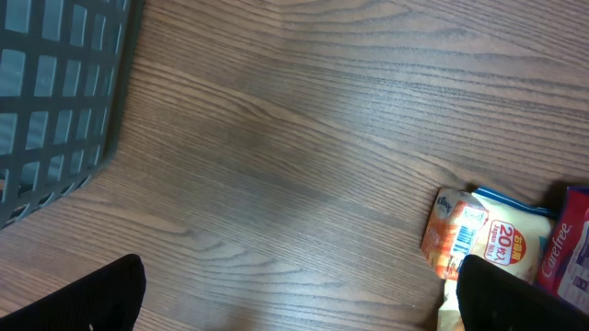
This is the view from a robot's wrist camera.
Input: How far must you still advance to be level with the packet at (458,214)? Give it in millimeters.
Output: approx. 145mm
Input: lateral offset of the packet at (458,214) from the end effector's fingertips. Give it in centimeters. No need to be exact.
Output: right 14cm
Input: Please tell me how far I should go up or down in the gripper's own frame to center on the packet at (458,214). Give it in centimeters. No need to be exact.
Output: down 8cm
